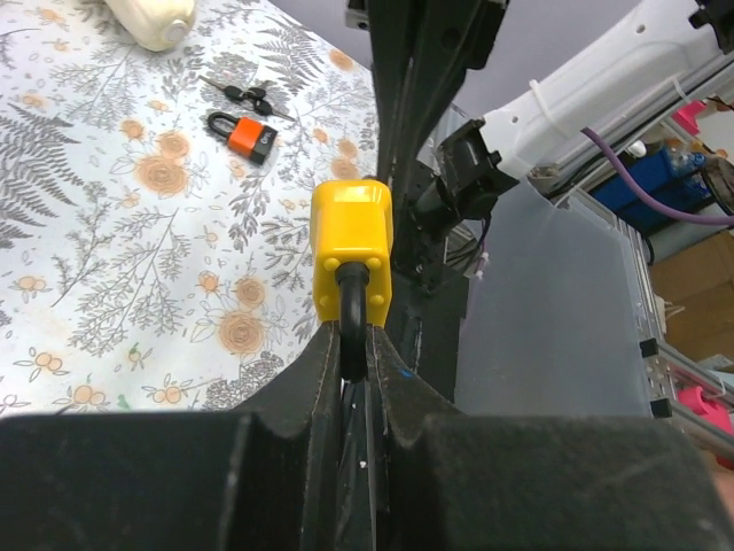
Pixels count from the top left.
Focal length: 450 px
The distance between the lens and the spot at column 520, row 434 is 3.3 cm.
The 3D distance between the spot at column 520, row 434 and the spot at column 309, row 451 comes to 3.6 cm.
From the lens, the spot at column 593, row 309 is about 72.7 cm away.
The distance from the camera to the spot at column 548, row 88 comes out to 42.3 cm.
From the viewpoint of this photo, the spot at column 45, row 323 is 32.4 cm away.
